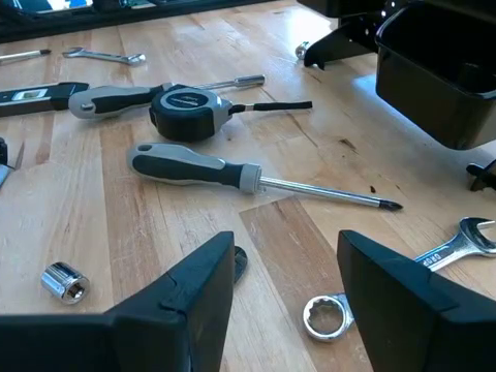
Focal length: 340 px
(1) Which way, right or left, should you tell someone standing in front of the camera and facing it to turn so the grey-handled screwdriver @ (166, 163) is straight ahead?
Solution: Right.
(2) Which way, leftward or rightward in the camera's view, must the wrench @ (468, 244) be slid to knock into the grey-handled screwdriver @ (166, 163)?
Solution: Leftward.
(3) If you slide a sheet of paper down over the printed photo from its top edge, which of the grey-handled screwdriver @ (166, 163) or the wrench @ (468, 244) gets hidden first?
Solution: The grey-handled screwdriver.
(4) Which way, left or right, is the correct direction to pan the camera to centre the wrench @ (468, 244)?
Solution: Right.
